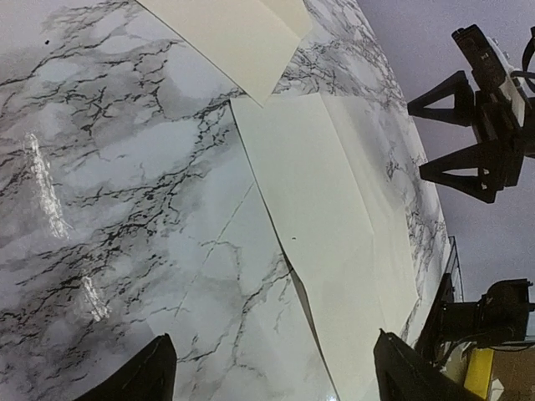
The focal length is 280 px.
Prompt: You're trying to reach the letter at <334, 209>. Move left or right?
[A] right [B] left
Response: [A]

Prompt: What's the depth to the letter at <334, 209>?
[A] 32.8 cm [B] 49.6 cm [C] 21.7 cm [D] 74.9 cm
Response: [C]

